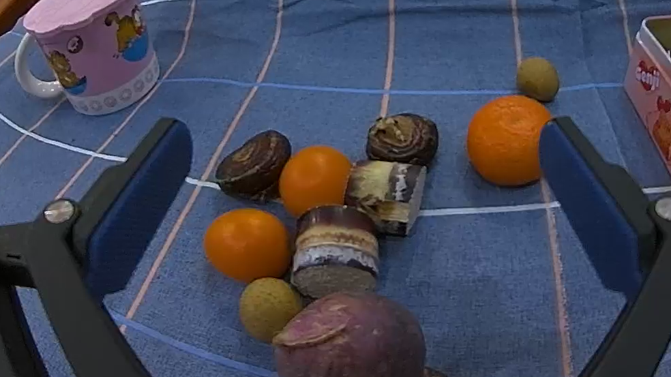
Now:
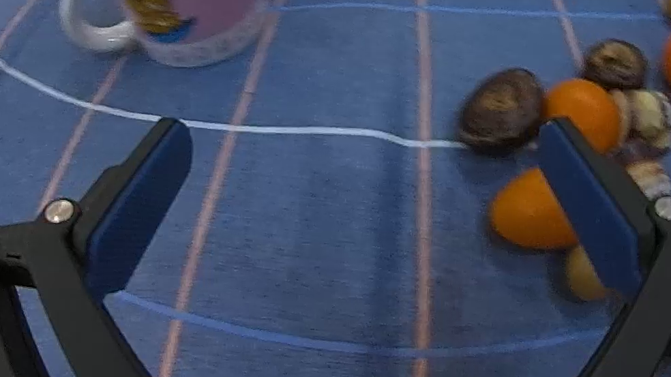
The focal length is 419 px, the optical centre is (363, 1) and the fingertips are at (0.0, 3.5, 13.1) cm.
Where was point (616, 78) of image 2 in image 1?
[382, 150]
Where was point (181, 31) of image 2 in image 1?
[80, 86]
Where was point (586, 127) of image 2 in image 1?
[301, 186]
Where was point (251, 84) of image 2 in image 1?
[119, 129]
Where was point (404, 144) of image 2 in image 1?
[186, 180]
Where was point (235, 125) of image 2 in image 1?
[96, 152]
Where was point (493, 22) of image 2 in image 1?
[311, 98]
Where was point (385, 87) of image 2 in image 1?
[194, 140]
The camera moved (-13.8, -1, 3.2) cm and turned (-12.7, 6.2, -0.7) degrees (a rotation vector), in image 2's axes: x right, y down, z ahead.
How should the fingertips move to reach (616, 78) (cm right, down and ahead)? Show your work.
Same point in image 1: (382, 150)
Lens distortion: too large to triangulate
Depth by eye ≈ 17.7 cm
Right of the camera ≈ 12.5 cm
Down from the camera ≈ 3.8 cm
From the fingertips = (right, down, depth) − fingertips = (12.5, 3.8, 17.7) − (0.0, 3.5, 13.1) = (12.5, 0.3, 4.6) cm
Between the fingers? no
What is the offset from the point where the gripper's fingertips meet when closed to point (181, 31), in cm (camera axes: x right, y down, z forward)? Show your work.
Same point in image 1: (80, 86)
Lens distortion: too large to triangulate
Depth by eye ≈ 19.8 cm
Right of the camera ≈ -9.2 cm
Down from the camera ≈ 1.5 cm
From the fingertips = (right, down, depth) − fingertips = (-9.2, 1.5, 19.8) − (0.0, 3.5, 13.1) = (-9.2, -2.0, 6.7) cm
Between the fingers? no
